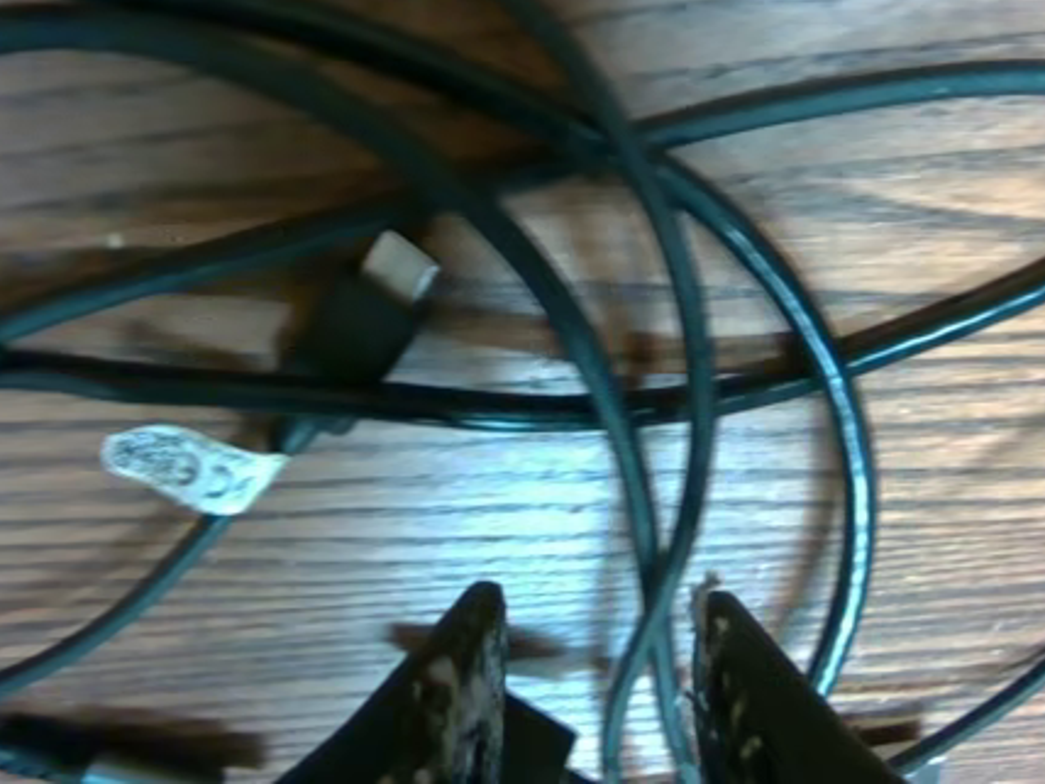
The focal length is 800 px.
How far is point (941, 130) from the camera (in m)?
0.099
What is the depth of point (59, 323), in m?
0.097
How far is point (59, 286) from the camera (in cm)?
9.7
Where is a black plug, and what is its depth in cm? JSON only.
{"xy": [352, 328], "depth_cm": 9.9}
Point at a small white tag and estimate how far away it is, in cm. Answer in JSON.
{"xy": [189, 467], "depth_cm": 9.8}
